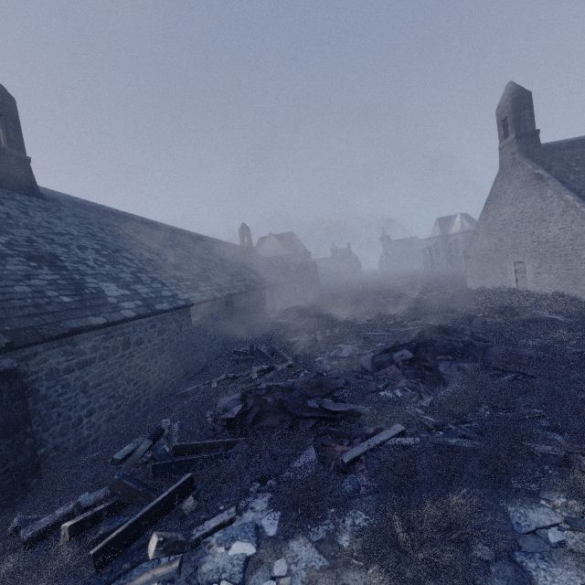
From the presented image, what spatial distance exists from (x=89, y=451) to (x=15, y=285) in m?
4.10

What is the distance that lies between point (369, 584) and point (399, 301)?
2297cm

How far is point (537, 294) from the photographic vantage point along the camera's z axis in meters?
15.2

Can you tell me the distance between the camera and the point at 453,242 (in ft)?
219

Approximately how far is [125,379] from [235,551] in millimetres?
6032

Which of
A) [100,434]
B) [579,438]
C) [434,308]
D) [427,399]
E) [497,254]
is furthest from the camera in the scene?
[497,254]

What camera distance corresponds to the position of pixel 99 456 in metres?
5.73

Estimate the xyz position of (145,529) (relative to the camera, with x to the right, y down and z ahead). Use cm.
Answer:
(-192, 310, 383)

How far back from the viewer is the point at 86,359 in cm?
693

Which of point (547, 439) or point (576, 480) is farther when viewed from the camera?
point (547, 439)

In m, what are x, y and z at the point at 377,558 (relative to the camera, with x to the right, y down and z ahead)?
(0.87, 2.72, 2.98)

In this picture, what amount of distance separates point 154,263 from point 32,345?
8.21m

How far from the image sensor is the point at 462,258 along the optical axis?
6462 cm

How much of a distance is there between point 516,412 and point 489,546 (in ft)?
9.63

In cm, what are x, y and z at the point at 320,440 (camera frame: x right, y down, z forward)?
(52, 275, 546)

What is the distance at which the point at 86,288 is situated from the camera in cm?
827

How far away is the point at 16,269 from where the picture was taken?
7.14 meters

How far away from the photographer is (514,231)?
1909 cm

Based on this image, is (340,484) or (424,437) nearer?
(340,484)

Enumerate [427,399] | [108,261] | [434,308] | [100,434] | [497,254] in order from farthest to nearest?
1. [497,254]
2. [434,308]
3. [108,261]
4. [100,434]
5. [427,399]

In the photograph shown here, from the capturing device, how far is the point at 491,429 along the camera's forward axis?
16.6 ft

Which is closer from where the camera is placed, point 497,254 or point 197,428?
point 197,428

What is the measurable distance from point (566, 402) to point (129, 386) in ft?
32.6
